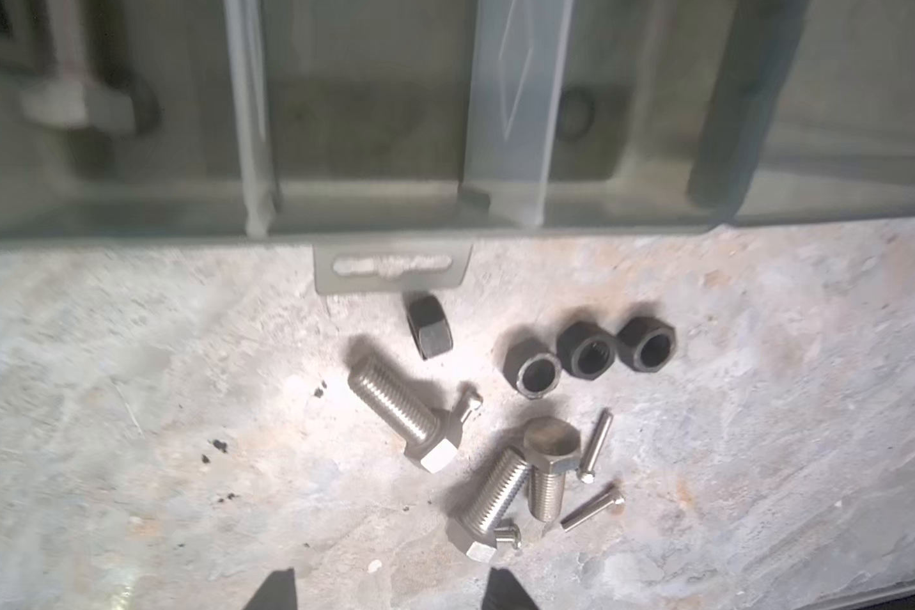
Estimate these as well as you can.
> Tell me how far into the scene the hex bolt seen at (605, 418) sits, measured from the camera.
21.1 cm.
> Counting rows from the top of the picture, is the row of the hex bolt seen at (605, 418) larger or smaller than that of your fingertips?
Smaller.
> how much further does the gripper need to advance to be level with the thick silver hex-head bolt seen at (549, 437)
9.4 cm.
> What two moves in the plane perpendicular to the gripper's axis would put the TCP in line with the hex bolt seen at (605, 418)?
Right by 10.5 cm / down by 4.0 cm.
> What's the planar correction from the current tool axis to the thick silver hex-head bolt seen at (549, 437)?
Right by 7.1 cm / down by 3.7 cm.
